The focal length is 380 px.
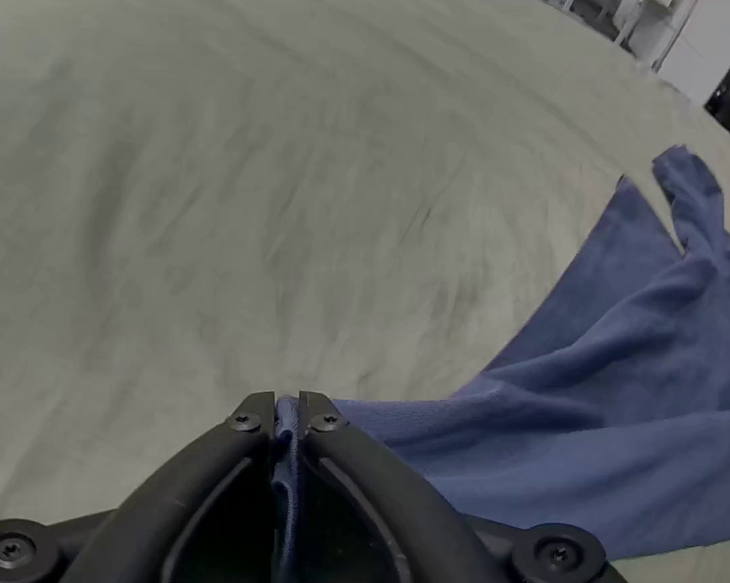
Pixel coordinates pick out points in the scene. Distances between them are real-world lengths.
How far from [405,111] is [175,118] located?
0.158 m

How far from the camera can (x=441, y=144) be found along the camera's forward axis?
24.5 centimetres

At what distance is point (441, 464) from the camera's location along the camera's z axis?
15.2 cm

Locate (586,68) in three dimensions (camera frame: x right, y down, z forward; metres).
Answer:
(0.362, -0.318, 0.469)

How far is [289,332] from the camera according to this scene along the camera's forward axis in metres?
0.156

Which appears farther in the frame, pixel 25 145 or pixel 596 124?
pixel 596 124

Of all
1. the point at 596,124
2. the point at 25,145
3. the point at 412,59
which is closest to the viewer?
the point at 25,145

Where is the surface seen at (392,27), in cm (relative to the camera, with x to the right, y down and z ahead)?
(3.9, -26.3, 32.7)

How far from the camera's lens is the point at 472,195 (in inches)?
9.02

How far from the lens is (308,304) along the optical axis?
164mm

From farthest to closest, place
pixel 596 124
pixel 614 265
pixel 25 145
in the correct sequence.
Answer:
pixel 596 124, pixel 614 265, pixel 25 145

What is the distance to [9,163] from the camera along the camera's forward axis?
5.55 inches

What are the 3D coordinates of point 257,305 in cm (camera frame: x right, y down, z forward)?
(-4.5, 0.6, 15.6)

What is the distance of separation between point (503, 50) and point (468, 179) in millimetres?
276

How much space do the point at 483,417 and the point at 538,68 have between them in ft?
1.396

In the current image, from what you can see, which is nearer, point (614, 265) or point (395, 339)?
point (395, 339)

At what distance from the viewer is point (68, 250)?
0.136 metres

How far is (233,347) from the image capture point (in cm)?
14.5

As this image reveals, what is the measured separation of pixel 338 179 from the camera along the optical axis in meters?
0.202

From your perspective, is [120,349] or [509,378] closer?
[120,349]

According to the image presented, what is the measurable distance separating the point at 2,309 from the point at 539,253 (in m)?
0.286

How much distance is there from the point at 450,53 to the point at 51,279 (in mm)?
384

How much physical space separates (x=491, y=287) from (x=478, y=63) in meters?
0.268
